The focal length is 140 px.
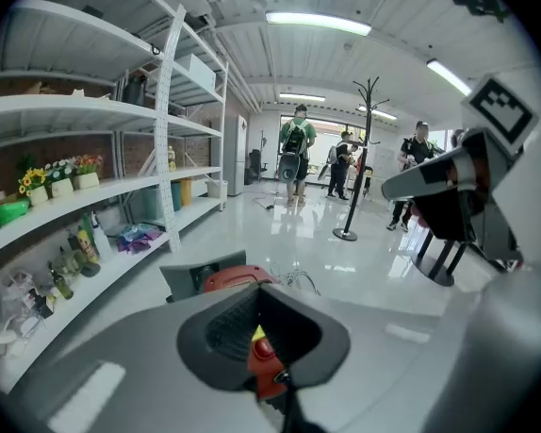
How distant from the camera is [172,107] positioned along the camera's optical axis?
47.33 inches

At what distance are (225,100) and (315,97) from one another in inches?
83.27

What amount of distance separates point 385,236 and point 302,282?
4.705 ft

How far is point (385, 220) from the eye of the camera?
214.6cm

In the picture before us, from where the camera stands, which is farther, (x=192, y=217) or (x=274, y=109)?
(x=274, y=109)

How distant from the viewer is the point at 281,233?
1.392 meters

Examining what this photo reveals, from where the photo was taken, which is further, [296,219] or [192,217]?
[296,219]

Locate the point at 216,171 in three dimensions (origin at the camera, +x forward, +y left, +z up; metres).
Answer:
(1.474, 0.595, 0.506)

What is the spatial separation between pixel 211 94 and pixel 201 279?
1560 millimetres

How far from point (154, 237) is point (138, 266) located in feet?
0.800

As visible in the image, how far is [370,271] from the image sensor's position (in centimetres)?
93.5

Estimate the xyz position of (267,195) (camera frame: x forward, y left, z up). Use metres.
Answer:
(2.816, 0.064, 0.414)

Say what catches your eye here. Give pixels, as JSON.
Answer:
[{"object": "round red button", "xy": [264, 350]}]

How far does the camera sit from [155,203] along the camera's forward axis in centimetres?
94.2

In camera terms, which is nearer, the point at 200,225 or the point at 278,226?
the point at 200,225

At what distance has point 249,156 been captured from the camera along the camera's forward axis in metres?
4.645

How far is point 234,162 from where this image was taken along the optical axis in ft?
7.446

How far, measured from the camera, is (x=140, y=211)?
981mm
